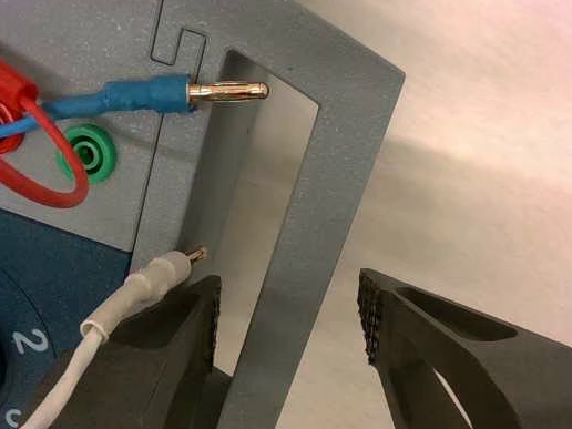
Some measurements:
Q1. In this picture, how far from the camera is pixel (324, 152)?
a: 382 mm b: 203 mm c: 107 mm
A1. c: 107 mm

Q2. Is pixel (19, 370) more in the foreground than pixel (171, 164)?
a: Yes b: No
A2. b: No

Q3. how far away is pixel (532, 266) from the camera in this shot
a: 197 mm b: 514 mm c: 318 mm d: 829 mm
A3. a: 197 mm

Q4. i need the depth for pixel (134, 77)
a: 107 mm b: 71 mm
A4. a: 107 mm

Q5. At what distance from the camera does pixel (93, 61) appear?
a: 50 mm b: 107 mm c: 24 mm
A5. b: 107 mm

